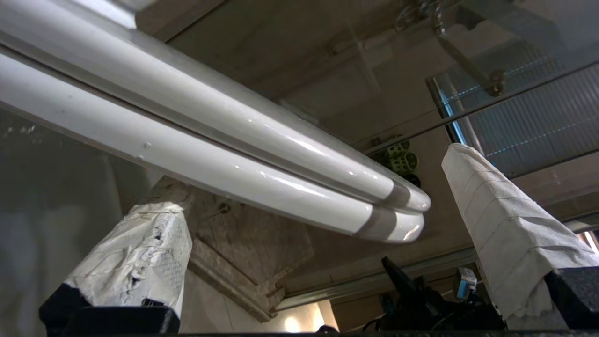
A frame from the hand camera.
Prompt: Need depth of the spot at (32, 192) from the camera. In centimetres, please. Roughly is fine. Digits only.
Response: 42

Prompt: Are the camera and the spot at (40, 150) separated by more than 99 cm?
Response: no

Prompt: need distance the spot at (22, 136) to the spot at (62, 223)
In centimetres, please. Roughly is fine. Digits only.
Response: 13

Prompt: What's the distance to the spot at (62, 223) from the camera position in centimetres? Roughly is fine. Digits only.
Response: 43

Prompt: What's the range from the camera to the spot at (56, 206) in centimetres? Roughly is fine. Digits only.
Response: 43

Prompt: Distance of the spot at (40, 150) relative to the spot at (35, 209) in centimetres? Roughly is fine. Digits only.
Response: 8

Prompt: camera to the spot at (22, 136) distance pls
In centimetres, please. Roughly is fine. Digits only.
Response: 42

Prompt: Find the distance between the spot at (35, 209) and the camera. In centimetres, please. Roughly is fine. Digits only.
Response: 42

